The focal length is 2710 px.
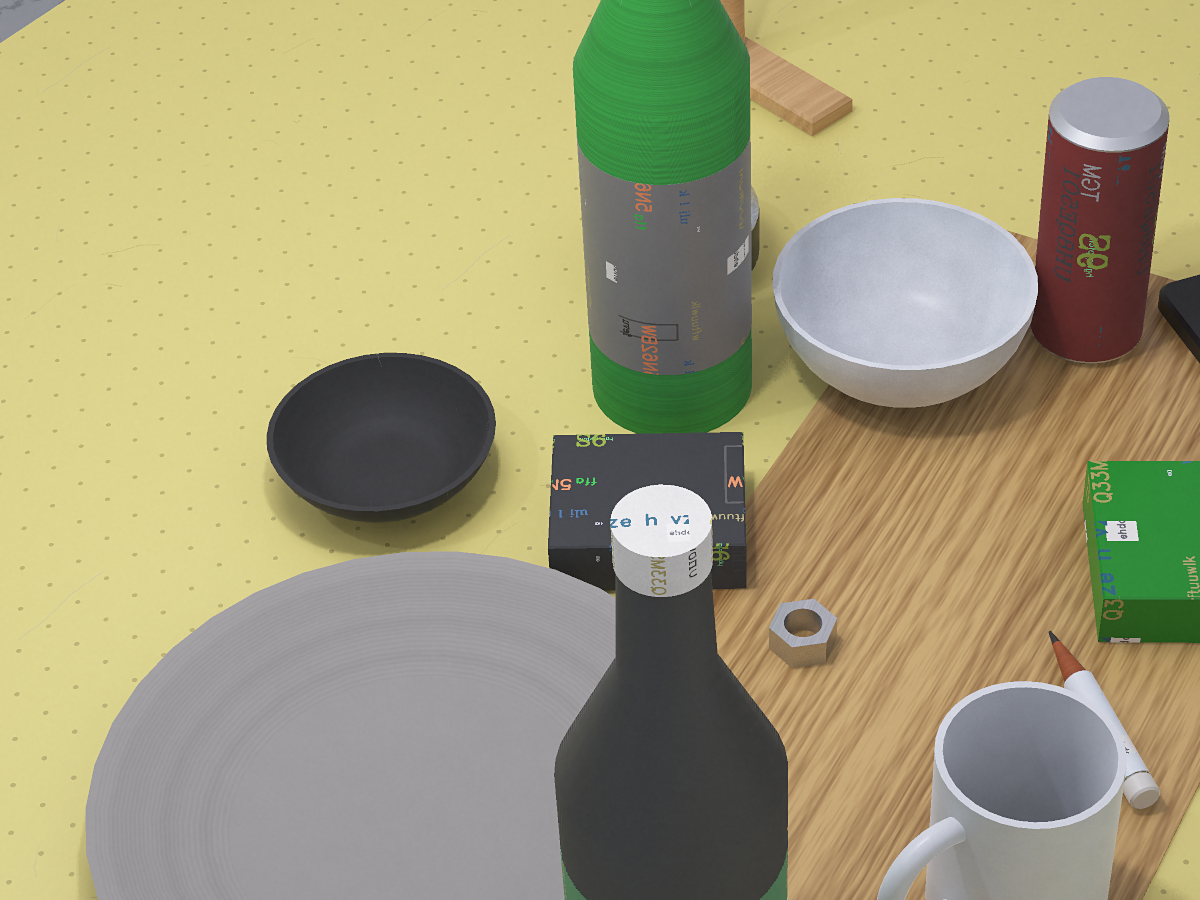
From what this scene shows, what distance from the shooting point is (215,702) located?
113.6 centimetres

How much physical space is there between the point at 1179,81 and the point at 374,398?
0.480 m

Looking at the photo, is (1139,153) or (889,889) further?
(1139,153)

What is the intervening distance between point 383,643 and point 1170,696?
333 mm

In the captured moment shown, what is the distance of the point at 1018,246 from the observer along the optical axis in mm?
1267

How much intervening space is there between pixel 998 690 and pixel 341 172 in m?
0.540

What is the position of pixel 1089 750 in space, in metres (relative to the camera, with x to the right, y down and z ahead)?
(0.186, 0.114, 1.028)

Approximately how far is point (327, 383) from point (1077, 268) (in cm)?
35.0

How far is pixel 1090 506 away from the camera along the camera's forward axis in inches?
46.60

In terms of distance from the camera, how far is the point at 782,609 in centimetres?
115.9

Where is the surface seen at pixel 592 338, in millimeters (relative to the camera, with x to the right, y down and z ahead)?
(-3, -52, 1252)

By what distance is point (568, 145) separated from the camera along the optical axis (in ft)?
4.670

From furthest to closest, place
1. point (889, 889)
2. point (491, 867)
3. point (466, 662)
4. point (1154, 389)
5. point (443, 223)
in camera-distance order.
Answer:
1. point (443, 223)
2. point (1154, 389)
3. point (466, 662)
4. point (491, 867)
5. point (889, 889)

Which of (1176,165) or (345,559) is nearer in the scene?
(345,559)

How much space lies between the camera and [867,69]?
1.460 metres

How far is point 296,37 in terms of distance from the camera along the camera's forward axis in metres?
1.504

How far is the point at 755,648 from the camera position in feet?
3.813
